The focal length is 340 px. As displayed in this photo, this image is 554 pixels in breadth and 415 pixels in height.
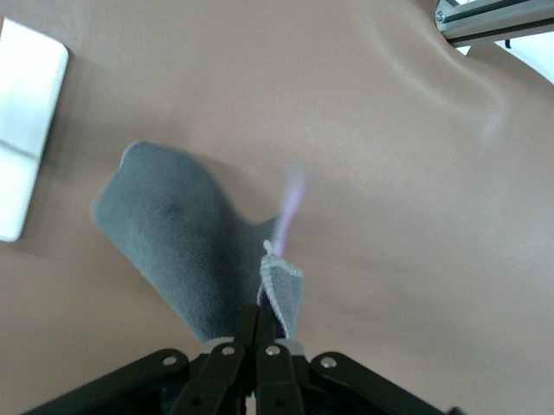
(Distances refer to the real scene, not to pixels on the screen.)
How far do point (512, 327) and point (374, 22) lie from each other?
67.0 cm

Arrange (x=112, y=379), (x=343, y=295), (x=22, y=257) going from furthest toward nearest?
1. (x=343, y=295)
2. (x=22, y=257)
3. (x=112, y=379)

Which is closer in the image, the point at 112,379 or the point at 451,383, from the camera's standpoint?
the point at 112,379

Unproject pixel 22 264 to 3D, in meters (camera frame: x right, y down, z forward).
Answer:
(-0.325, 0.067, 0.421)

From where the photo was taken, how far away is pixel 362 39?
44.5 centimetres

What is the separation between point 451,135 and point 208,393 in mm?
550

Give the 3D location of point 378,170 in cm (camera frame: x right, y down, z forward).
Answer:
(15.1, -6.2, 51.2)

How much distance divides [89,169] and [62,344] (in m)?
0.254

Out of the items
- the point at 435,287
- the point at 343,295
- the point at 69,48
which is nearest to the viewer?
the point at 69,48

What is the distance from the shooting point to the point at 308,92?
44.9 cm

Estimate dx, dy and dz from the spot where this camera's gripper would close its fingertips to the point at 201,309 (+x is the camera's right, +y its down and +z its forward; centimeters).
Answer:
(-3.4, -0.6, 2.7)

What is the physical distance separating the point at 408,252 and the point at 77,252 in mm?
503

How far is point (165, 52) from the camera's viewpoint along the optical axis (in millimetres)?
390

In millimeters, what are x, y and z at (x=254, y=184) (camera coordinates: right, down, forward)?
(-35, -37, 468)

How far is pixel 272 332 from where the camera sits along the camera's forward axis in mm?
137

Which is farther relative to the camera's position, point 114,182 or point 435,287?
point 435,287

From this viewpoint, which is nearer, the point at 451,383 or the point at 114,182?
the point at 114,182

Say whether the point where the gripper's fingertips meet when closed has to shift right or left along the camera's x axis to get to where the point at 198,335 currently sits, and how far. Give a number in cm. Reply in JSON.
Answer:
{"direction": "left", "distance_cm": 3.4}

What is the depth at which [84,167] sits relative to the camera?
0.405m

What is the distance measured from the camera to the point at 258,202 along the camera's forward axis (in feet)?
1.567

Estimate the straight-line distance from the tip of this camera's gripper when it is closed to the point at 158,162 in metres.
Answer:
0.297

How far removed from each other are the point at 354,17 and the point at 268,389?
0.468m

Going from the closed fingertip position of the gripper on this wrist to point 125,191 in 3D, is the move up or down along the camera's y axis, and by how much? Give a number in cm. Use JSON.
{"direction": "up", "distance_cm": 8.2}

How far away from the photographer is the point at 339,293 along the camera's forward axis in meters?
0.563

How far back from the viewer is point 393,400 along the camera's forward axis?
9.2cm

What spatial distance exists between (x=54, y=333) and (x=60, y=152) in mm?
251

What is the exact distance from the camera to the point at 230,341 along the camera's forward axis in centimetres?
12.3
